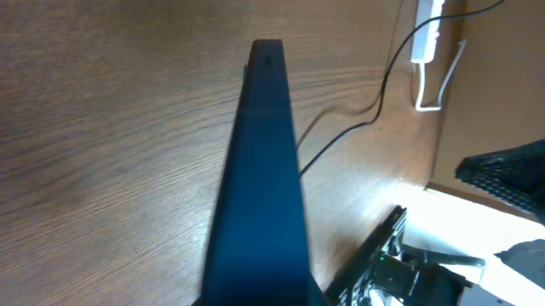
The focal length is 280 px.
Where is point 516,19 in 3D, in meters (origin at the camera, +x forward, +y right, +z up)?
(0.687, 0.610, 0.338)

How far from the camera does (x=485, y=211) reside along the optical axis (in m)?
0.85

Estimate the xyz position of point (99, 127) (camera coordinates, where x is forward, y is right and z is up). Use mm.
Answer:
(152, -96, 14)

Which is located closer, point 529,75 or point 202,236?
point 202,236

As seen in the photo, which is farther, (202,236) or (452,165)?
(452,165)

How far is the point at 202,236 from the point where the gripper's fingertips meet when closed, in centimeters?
14.6

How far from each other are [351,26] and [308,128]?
0.14 m

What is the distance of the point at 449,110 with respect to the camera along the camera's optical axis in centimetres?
84.4

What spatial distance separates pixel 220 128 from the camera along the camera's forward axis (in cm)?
21.5

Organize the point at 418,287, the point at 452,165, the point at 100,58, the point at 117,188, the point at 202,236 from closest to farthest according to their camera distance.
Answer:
1. the point at 100,58
2. the point at 117,188
3. the point at 202,236
4. the point at 418,287
5. the point at 452,165

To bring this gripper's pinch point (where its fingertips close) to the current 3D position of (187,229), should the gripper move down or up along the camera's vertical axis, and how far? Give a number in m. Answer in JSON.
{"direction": "down", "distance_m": 0.025}

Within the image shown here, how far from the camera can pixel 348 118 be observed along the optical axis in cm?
37.1

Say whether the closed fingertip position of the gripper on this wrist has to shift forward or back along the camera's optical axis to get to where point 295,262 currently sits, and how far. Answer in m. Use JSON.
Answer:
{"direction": "back", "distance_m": 0.042}

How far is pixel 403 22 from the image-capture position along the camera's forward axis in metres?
0.44

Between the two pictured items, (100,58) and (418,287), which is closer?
(100,58)

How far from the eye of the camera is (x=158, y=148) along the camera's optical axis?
0.594 feet

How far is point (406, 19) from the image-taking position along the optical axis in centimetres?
44.8

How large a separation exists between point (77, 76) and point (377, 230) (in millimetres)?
594

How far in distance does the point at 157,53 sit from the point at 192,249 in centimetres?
14.8

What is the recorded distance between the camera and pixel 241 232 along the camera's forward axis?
5.5cm

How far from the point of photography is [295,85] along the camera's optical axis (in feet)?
0.89

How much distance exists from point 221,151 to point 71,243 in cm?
11.2

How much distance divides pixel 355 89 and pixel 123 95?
291 millimetres

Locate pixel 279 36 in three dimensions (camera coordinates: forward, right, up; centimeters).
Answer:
(24.1, 0.6, 10.2)

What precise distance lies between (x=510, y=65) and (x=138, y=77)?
91.4cm

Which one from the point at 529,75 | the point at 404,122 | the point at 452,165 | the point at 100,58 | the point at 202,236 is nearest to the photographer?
the point at 100,58

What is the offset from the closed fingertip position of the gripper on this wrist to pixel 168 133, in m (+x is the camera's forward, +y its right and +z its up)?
(0.088, -0.069, 0.047)
